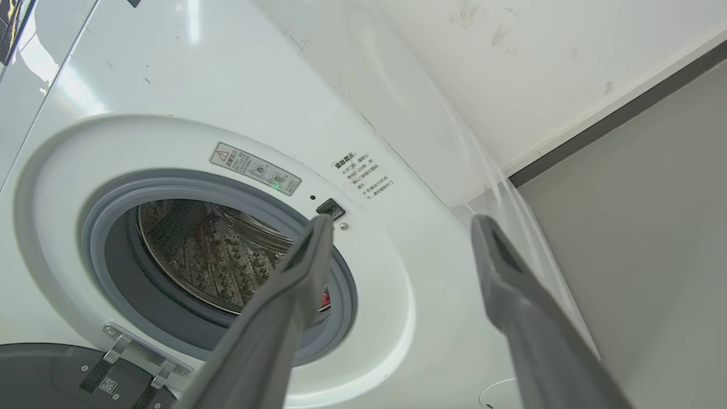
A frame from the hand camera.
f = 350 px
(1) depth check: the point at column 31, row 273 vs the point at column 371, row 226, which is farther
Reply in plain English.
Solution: Comparing the point at column 371, row 226 and the point at column 31, row 273, the more distant object is the point at column 31, row 273.
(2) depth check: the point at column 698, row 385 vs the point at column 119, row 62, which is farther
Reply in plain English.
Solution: Comparing the point at column 119, row 62 and the point at column 698, row 385, the more distant object is the point at column 698, row 385.
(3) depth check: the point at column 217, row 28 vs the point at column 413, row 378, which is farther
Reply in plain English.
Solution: Comparing the point at column 413, row 378 and the point at column 217, row 28, the more distant object is the point at column 413, row 378.
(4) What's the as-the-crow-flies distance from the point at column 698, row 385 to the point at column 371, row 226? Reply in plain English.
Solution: A straight line from the point at column 698, row 385 to the point at column 371, row 226 would be 47.6 centimeters long.
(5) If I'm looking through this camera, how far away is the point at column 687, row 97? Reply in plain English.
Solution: Looking through the camera, the point at column 687, row 97 is about 71.0 centimeters away.
